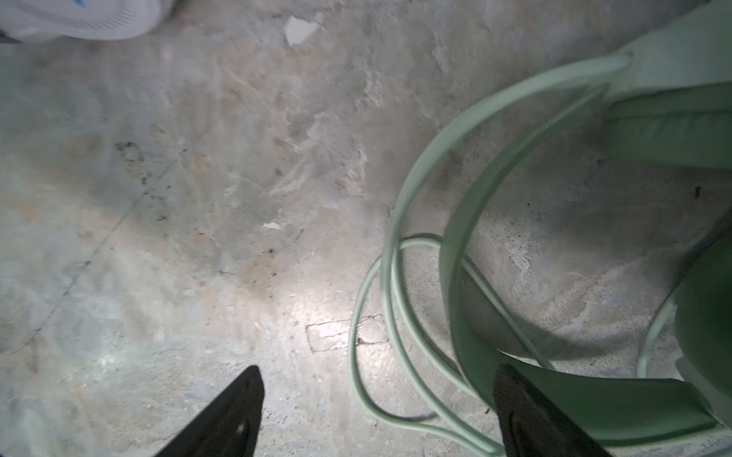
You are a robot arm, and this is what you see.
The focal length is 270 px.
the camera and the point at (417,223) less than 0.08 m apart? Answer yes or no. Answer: no
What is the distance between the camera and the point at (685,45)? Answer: That's 8.0 cm.
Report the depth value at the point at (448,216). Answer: 16.4 cm.
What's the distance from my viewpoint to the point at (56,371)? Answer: Around 23.3 cm.
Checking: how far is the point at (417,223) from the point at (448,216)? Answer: Roughly 1.9 cm.
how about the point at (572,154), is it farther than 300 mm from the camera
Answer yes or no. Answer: no
